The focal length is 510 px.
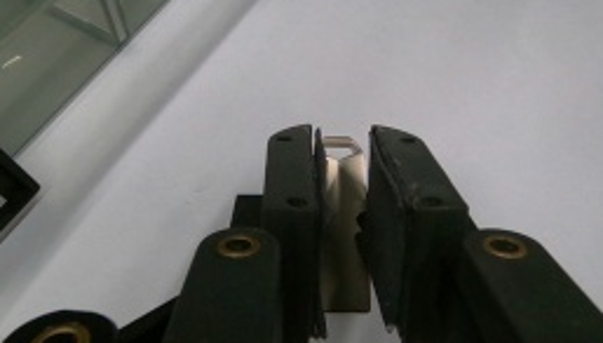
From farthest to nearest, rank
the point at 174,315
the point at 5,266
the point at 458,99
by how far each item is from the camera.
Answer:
the point at 458,99 → the point at 5,266 → the point at 174,315

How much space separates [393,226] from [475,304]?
19 millimetres

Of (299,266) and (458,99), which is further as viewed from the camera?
(458,99)

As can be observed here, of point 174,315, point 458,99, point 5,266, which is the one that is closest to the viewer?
point 174,315

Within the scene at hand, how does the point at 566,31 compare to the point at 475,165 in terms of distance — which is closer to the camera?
the point at 475,165

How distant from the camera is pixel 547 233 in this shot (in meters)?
0.126

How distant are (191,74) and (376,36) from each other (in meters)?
0.056

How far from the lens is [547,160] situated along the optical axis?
0.446ft

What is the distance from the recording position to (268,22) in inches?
6.06

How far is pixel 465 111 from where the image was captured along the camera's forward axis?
5.59 inches

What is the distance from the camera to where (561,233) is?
126mm

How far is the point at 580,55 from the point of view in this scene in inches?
6.07

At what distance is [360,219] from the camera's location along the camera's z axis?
98mm

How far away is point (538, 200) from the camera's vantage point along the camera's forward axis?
5.12 inches

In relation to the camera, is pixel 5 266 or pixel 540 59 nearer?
pixel 5 266

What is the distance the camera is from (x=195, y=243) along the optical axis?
0.395 ft

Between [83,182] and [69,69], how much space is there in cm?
2.9

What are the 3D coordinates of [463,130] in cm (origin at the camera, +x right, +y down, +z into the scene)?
(4.4, -1.1, 13.9)

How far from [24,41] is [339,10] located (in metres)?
0.088

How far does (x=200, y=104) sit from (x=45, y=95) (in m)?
0.038

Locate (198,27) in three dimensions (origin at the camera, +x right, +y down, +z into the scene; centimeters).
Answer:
(-3.1, -4.3, 15.2)

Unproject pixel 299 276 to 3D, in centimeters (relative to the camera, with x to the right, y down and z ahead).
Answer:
(0.0, 1.6, 7.7)

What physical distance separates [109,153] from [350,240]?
0.070m
